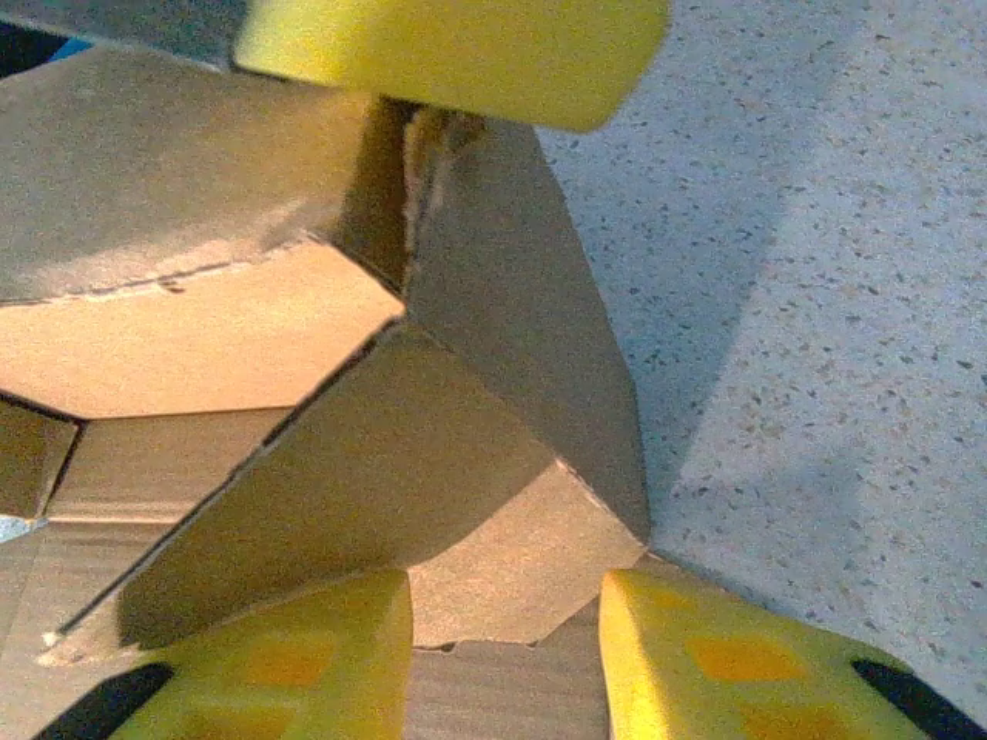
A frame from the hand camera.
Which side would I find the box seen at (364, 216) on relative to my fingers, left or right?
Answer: left
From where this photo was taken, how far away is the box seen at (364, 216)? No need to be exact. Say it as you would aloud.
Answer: seven centimetres
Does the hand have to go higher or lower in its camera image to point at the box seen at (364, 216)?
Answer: up
